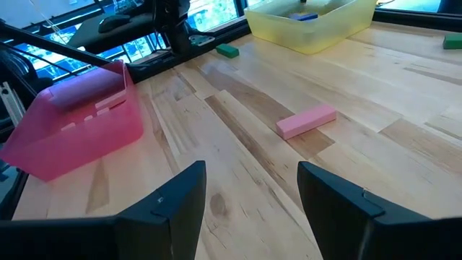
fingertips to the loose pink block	0.204 metres
